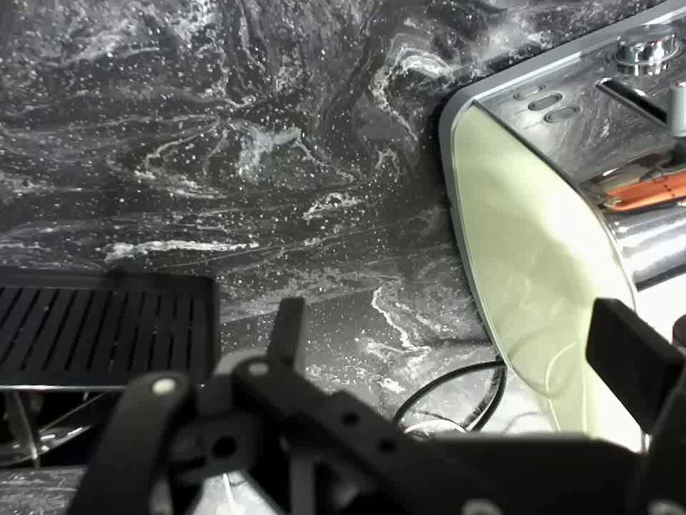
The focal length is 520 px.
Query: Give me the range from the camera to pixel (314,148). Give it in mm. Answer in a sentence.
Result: In this image, the depth of pixel (314,148) is roughly 340 mm.
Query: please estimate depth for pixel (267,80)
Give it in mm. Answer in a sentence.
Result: In this image, the depth of pixel (267,80) is roughly 311 mm.
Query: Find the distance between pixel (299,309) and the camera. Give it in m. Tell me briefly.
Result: In camera coordinates, pixel (299,309) has a depth of 0.146 m.
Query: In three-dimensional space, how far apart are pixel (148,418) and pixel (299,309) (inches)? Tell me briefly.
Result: Pixel (148,418) and pixel (299,309) sit about 2.2 in from each other.
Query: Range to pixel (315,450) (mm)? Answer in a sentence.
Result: The estimated depth of pixel (315,450) from the camera is 90 mm.
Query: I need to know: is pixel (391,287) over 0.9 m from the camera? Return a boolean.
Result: False
